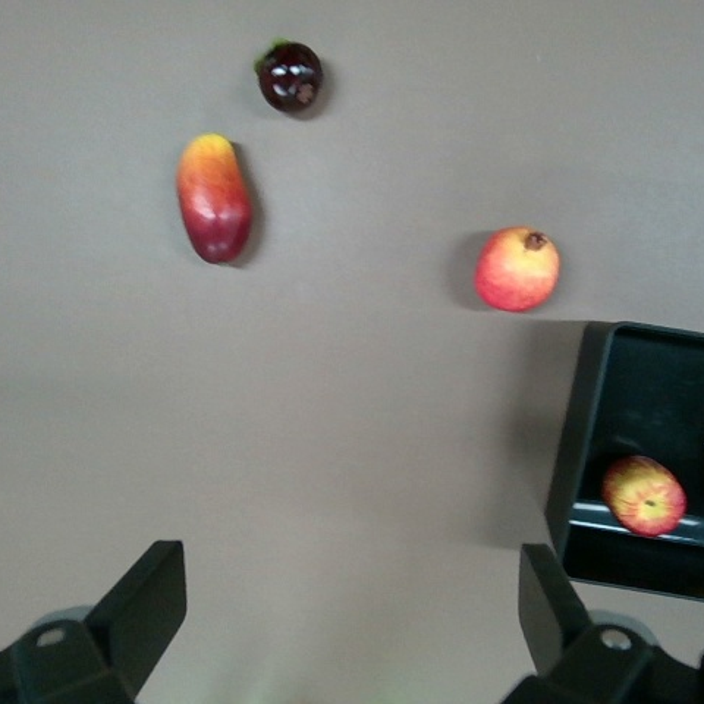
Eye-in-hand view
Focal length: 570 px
Prompt: Suppose a hand passes sideways just in front of the lens, blocking the apple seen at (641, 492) later than the oblong mango. From which side, right or left, did it enter? Return JSON.
Response: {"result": "left"}

Prompt: If the oblong mango and the apple were packed into a tray keeping their left-to-right order from the photo, which end would the oblong mango go in, left or right? Return JSON.
Response: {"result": "left"}

